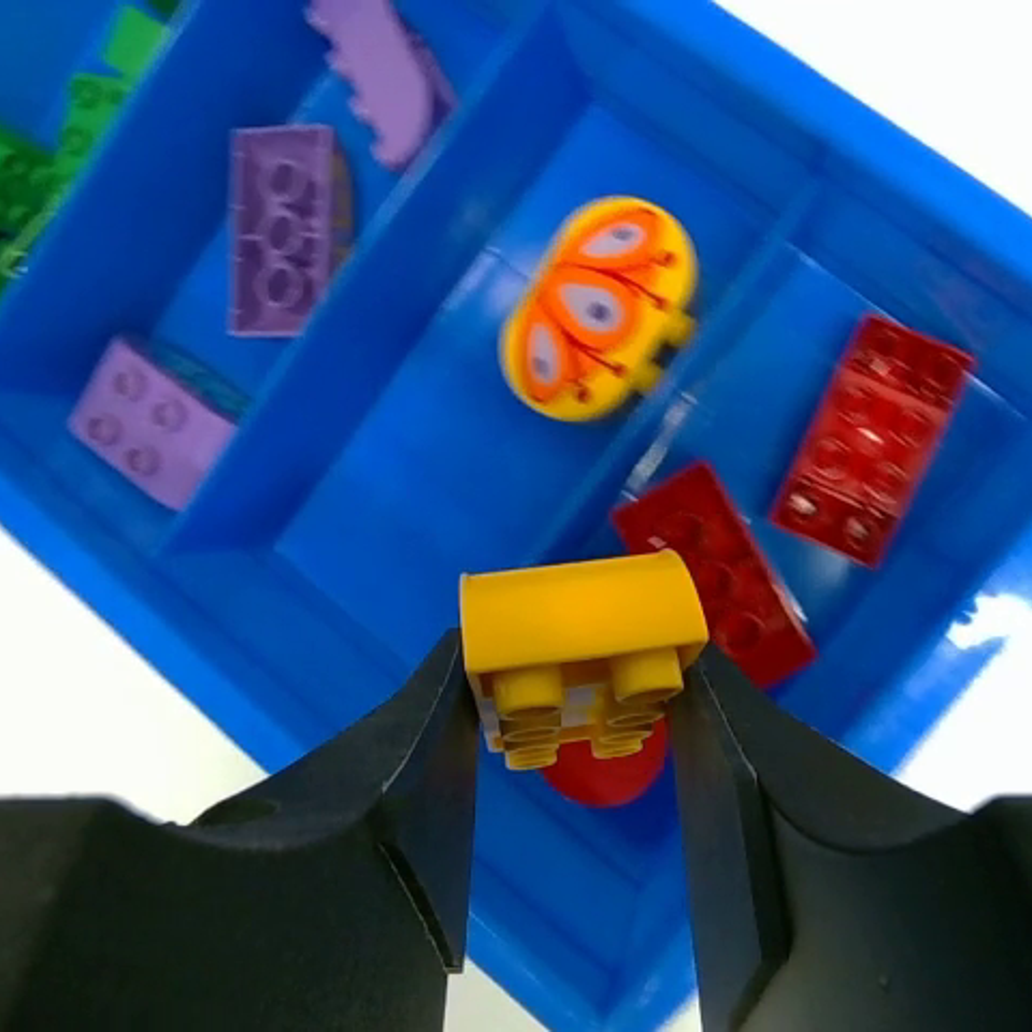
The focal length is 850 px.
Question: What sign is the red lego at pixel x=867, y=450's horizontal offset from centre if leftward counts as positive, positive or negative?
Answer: Negative.

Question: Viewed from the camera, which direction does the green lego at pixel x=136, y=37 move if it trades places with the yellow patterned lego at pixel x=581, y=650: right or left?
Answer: Right.

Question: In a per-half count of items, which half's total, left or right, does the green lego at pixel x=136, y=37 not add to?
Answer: Right.

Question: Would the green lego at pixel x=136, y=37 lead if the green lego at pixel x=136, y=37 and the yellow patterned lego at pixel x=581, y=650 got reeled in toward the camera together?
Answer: No.

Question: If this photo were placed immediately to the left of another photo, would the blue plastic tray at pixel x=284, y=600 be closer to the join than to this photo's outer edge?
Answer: No.

